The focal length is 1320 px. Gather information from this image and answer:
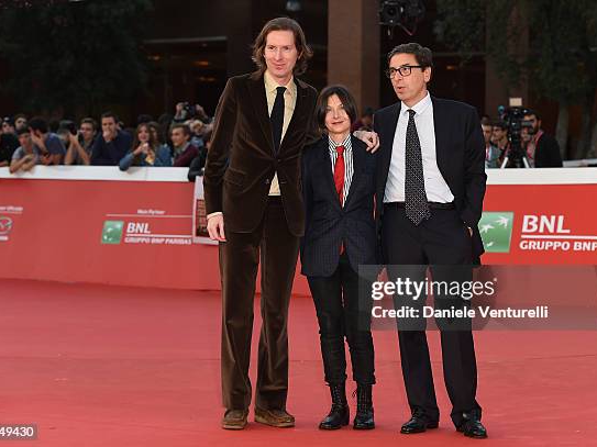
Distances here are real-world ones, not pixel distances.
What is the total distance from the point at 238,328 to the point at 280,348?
0.27 metres

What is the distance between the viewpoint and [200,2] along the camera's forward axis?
132 ft

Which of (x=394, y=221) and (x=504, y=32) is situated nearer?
(x=394, y=221)

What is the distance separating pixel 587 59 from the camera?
24.7 metres

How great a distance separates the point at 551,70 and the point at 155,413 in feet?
60.4

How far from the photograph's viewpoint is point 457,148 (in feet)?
22.4

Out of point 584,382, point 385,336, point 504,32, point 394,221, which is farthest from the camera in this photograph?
point 504,32

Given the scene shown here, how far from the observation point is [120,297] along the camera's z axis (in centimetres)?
1468

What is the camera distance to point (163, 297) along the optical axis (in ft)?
48.1

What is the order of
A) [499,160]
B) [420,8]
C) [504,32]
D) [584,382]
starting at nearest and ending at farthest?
1. [584,382]
2. [499,160]
3. [420,8]
4. [504,32]

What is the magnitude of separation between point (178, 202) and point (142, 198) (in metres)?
0.52

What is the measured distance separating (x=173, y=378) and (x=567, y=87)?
56.2 ft

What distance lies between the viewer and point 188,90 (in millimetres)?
52342

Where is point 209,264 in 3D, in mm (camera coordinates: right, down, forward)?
(-1029, 470, 15226)

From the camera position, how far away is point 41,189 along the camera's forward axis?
1637cm

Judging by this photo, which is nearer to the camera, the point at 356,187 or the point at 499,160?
the point at 356,187

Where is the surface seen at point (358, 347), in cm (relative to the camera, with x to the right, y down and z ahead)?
(32, 66, 704)

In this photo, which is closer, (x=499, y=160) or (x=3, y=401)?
(x=3, y=401)

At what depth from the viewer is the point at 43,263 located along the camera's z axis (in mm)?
16171

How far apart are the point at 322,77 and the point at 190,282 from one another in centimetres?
3733

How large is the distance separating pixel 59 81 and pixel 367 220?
90.8 ft

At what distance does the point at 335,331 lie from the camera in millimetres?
7078

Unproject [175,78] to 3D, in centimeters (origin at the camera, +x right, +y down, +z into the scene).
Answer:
(-478, -564, 5122)
